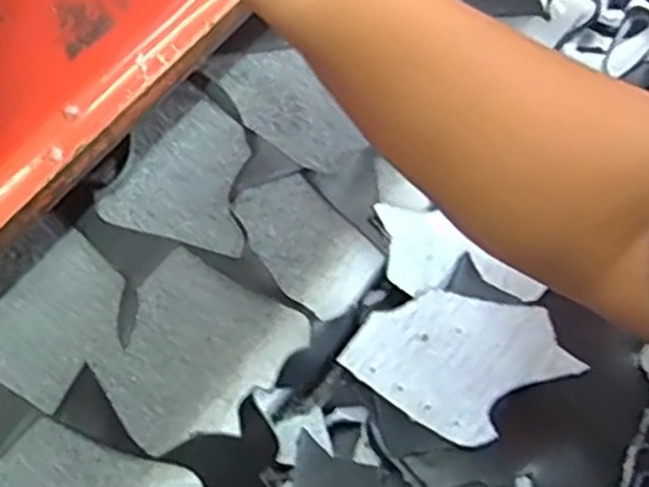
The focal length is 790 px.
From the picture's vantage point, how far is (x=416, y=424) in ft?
1.575

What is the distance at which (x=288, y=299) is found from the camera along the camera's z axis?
0.488 m

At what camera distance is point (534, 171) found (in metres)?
0.336

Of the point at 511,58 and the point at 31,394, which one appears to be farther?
the point at 31,394

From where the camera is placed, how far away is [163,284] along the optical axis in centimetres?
49.0

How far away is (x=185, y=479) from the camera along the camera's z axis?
0.435 metres

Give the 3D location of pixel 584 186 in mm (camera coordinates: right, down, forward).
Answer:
(109, -24, 336)

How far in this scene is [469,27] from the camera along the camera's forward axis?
32.7 centimetres

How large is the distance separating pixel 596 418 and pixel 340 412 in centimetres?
16.9

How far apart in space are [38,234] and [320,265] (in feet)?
0.595

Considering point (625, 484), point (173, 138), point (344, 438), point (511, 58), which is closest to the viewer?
point (511, 58)

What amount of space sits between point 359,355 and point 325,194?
110 millimetres

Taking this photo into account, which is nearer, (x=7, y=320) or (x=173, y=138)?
(x=7, y=320)

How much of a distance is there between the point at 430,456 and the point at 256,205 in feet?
0.634

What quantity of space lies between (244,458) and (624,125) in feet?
0.850

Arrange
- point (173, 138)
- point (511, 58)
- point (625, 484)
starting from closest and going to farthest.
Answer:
point (511, 58) < point (625, 484) < point (173, 138)

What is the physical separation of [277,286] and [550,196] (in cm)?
20.4

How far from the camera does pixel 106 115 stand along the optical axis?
0.470 metres

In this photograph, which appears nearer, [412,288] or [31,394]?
[31,394]

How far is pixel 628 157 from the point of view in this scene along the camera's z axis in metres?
0.335

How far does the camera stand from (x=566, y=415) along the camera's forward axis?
0.526 meters

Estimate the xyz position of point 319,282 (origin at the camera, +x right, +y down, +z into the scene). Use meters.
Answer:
(-0.003, 0.025, 0.496)

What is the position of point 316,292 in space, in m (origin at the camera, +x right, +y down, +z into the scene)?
(-0.005, 0.030, 0.491)
